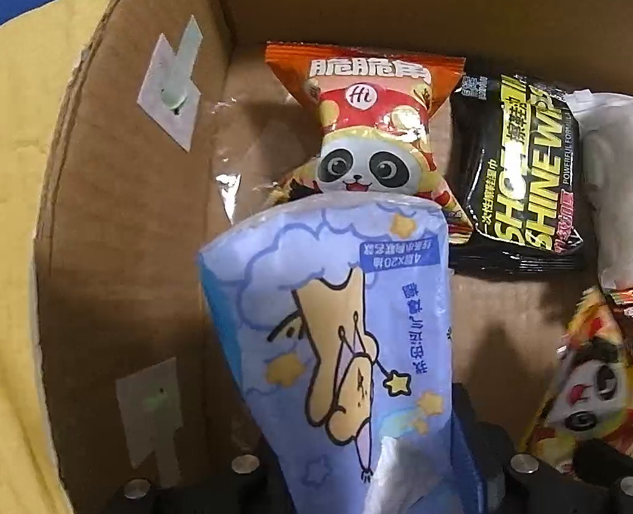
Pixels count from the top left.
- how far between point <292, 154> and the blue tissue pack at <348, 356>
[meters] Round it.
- about 0.12 m
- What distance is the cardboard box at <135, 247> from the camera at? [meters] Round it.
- about 0.11 m
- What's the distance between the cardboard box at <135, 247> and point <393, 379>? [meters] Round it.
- about 0.09 m
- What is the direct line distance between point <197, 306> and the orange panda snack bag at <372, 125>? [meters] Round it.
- about 0.11 m
